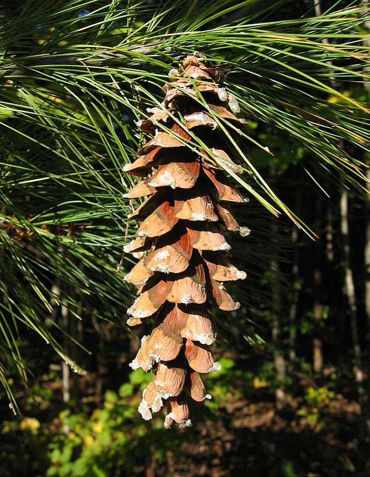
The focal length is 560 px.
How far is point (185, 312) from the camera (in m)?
0.207
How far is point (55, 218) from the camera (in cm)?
25.6
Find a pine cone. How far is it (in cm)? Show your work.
Position in the image: (182, 238)
Edges: (166, 426), (191, 56)
Size in the image = √((191 - 166)² + (426 - 56)²) = 371 px
Physical size ≈ 13.8 cm
Depth = focal length × physical size / size in the image = 560 × 13.8 / 371 = 20.8 cm
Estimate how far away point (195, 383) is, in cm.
21.1
